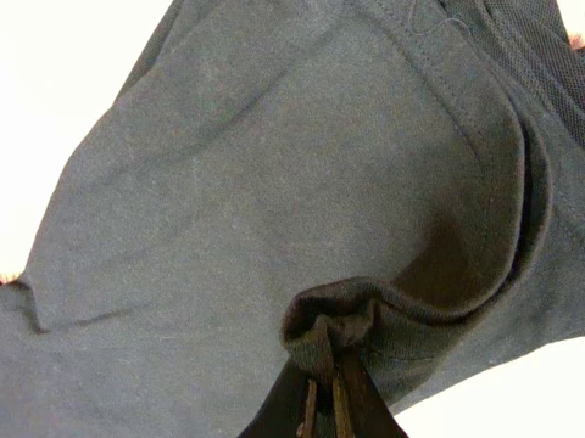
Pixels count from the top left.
How much distance separates the camera from pixel (371,256) in m? Roughly is fine. Use a full sentence.
Answer:
The camera is separated from pixel (371,256) by 0.17 m.
Please report how much more distance separates the camera from pixel (251,191) than from pixel (531,256). Report lengths in m. Roughly is fine. Use a full sentence.
Answer:
The front-to-back separation from pixel (531,256) back to pixel (251,191) is 0.04 m.
Is pixel (330,125) further away from the camera than pixel (579,71)?
Answer:
Yes.
Distance of pixel (530,337) from the lens in m? Roughly is fine. Use a full sentence.
Answer:
The photo places pixel (530,337) at a depth of 0.15 m.
